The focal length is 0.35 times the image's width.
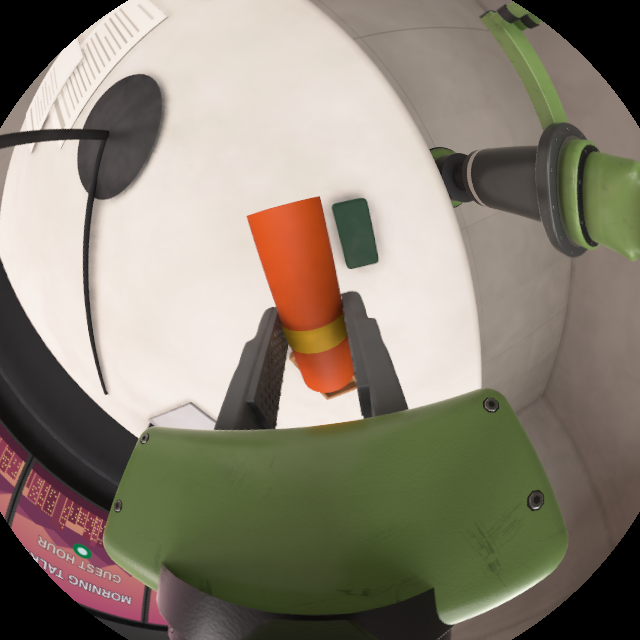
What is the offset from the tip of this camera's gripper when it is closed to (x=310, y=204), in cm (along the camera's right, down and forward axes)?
(0.0, -3.9, -6.0)

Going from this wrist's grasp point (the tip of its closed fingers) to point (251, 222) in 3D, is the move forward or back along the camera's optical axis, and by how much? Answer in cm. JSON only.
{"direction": "back", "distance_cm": 5.6}

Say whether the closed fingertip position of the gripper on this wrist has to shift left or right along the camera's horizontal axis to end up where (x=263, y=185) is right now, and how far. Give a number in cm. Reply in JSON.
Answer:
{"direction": "left", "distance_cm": 7.8}

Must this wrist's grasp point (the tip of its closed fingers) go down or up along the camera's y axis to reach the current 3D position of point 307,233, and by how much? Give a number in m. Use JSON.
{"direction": "up", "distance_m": 0.027}

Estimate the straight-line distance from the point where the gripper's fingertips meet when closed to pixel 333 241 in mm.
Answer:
211

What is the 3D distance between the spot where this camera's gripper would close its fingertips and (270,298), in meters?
0.24

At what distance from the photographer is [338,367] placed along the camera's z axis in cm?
13.0

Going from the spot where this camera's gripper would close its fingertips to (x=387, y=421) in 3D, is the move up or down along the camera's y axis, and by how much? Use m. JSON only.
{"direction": "down", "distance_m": 0.031}

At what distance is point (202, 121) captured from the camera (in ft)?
0.69

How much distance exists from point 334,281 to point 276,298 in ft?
0.10

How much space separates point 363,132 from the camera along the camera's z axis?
23.5cm

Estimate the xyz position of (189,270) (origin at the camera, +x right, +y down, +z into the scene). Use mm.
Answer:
(-230, -87, 344)

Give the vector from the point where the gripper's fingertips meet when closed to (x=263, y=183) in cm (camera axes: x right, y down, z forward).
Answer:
(-7.8, -18.7, 13.0)

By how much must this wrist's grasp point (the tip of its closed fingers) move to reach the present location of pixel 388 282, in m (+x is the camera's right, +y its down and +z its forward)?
(0.118, -0.053, 0.215)

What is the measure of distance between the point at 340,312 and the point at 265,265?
4.6cm

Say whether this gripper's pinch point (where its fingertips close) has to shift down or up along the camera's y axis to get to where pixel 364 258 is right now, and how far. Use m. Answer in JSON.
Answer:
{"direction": "up", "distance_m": 0.080}

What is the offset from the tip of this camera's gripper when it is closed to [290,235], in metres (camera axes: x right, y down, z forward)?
(-0.009, -0.025, -0.058)

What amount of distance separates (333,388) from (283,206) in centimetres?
10.7

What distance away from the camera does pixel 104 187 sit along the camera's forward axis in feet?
0.74

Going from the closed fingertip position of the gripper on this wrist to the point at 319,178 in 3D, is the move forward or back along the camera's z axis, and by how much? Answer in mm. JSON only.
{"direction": "forward", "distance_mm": 129}
